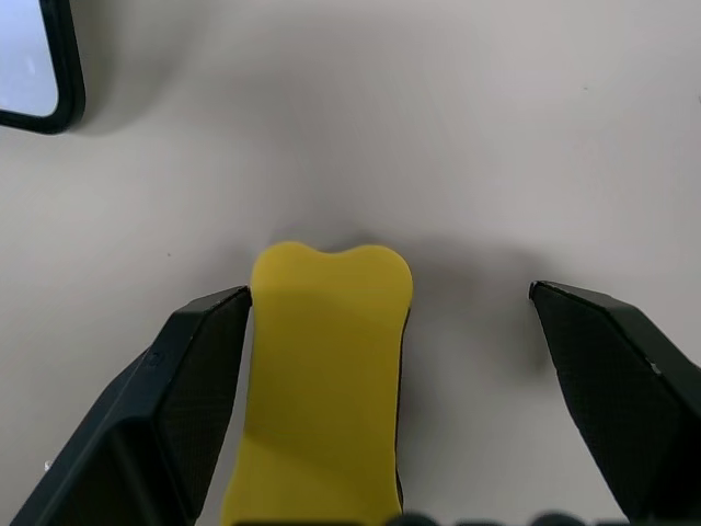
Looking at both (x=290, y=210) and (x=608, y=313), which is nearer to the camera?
(x=608, y=313)

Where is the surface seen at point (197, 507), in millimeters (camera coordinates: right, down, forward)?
(-24, 40, 70)

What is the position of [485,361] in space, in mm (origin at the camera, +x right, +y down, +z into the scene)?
(35, 24, 106)

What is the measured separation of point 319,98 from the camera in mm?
108

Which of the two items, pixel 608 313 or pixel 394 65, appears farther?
pixel 394 65

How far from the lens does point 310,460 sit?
84 mm

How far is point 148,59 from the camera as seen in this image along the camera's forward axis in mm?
106

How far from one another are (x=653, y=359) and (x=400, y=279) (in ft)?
0.147

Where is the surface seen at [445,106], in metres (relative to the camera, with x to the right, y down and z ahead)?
(0.025, -0.038, 0.106)

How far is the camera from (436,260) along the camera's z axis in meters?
0.108

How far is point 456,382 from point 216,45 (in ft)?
0.332

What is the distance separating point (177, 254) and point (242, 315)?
3.2cm

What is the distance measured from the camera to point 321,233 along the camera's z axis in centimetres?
11.2

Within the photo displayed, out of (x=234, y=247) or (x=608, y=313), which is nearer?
(x=608, y=313)

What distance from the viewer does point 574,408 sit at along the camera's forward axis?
0.086 metres

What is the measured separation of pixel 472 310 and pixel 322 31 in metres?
0.077

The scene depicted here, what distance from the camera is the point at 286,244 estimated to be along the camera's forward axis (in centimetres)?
9.2

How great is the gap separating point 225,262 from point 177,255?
1.3 centimetres

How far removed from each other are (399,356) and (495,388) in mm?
31

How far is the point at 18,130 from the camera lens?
11.4 cm

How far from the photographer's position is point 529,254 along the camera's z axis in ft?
0.347
